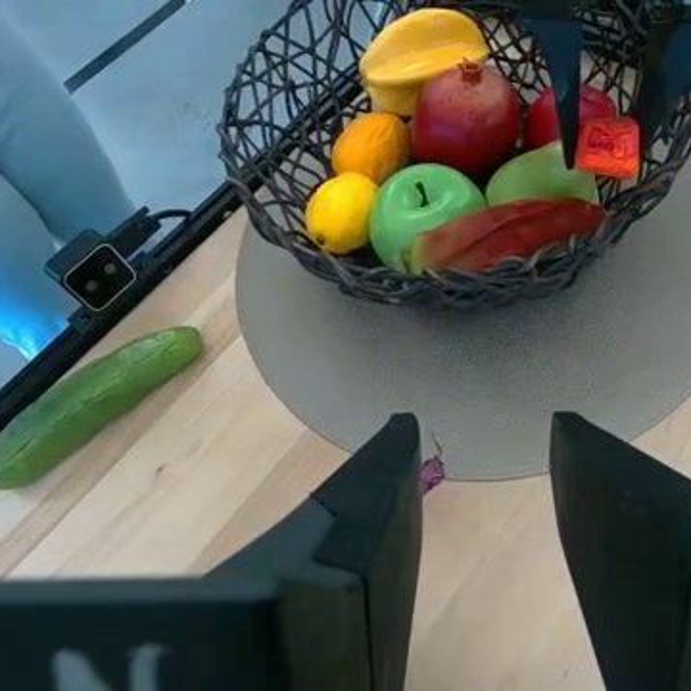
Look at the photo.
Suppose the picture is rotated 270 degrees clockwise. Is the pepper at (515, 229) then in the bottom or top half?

Top.

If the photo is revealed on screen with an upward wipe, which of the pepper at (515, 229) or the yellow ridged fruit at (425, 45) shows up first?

The pepper.

